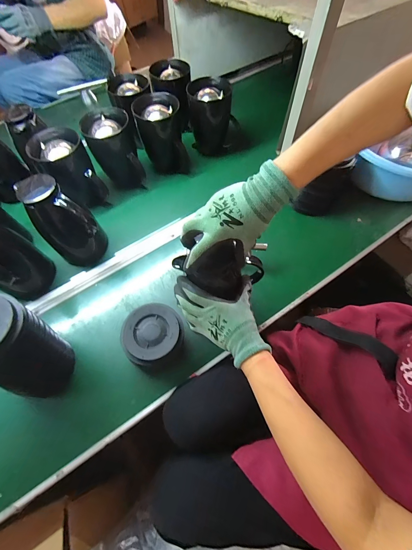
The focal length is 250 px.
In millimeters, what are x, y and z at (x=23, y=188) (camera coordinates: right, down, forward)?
(-400, -190, 540)

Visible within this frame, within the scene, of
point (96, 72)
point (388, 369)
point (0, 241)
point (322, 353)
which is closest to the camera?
point (388, 369)

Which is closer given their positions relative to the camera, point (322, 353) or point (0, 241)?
point (322, 353)

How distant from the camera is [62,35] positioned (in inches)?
39.85

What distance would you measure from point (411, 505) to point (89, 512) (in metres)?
0.601

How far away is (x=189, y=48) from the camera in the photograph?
87.5 cm

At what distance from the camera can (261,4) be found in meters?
0.646

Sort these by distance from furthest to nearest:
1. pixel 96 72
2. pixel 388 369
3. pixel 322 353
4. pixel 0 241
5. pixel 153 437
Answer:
pixel 96 72
pixel 153 437
pixel 0 241
pixel 322 353
pixel 388 369

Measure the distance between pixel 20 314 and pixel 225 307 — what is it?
33.4 centimetres

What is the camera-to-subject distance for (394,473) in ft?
1.071

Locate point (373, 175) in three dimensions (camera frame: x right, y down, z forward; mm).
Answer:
(431, -256, 635)

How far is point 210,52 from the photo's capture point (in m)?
0.925

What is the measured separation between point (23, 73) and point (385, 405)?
1519mm

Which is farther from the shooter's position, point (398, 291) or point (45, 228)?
point (398, 291)

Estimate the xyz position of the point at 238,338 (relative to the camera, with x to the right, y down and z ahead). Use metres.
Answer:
(0.051, 0.099, 0.387)

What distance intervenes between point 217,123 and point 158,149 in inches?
8.11

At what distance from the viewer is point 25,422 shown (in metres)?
0.585

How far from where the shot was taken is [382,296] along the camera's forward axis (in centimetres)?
80.7

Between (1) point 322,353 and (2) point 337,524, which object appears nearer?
(2) point 337,524

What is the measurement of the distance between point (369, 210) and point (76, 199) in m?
0.843

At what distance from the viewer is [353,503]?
25.0cm

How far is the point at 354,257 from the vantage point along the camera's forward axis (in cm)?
64.5

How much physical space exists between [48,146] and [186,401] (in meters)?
0.717
